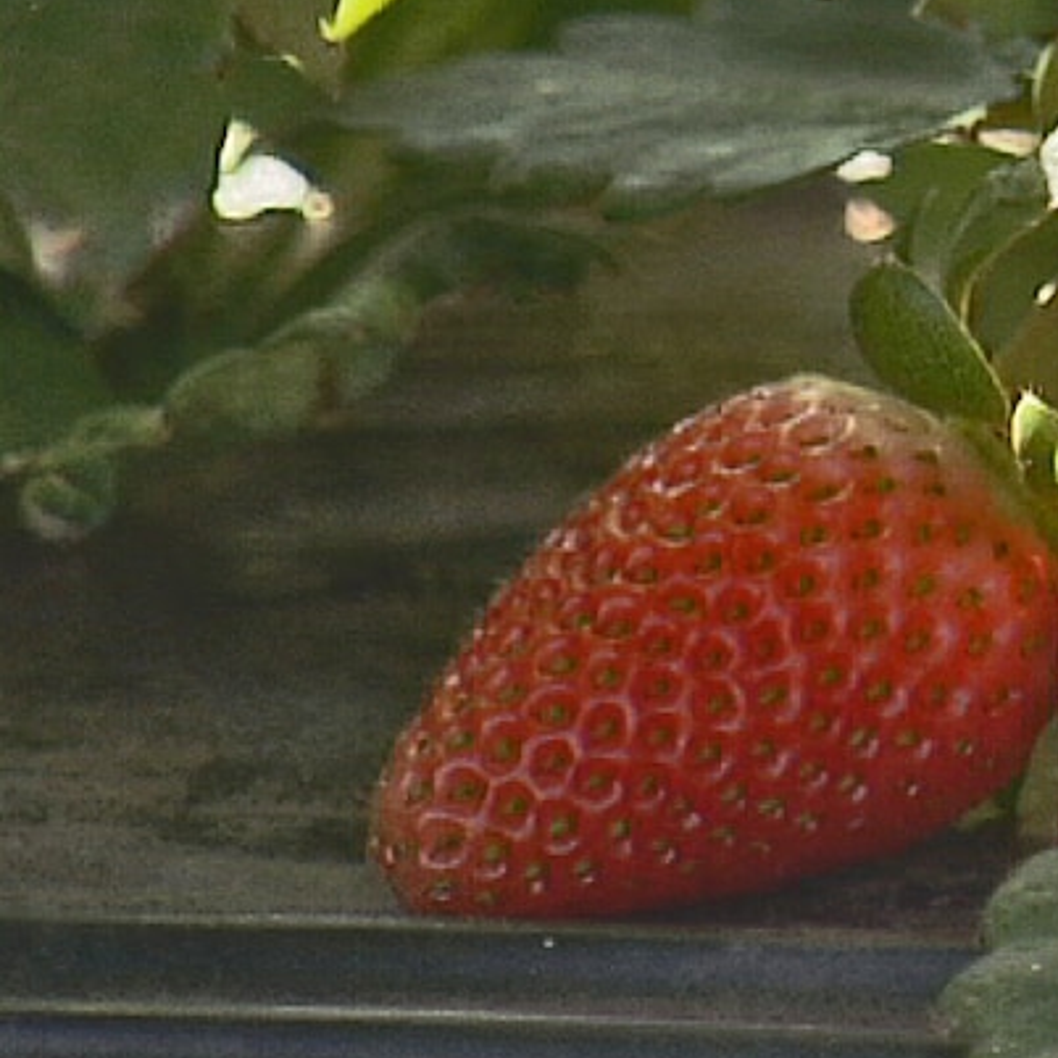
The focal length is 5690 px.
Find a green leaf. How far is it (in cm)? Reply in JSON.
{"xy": [696, 96], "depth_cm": 42.2}
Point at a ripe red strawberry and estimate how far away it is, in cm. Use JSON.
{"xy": [735, 667], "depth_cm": 37.4}
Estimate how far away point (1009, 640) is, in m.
0.38
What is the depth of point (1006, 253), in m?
0.41
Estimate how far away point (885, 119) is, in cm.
41.2
